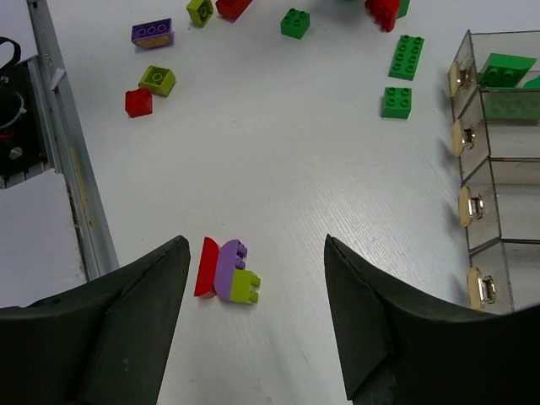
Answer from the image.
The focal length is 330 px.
**Would the green lego at (407,52) appear on the left or right if this photo were shown unmirrored?
a. right b. left**
a. right

**If the small green brick at (398,97) switched sides relative to the gripper, would it end up on the camera's right?
a. yes b. no**
b. no

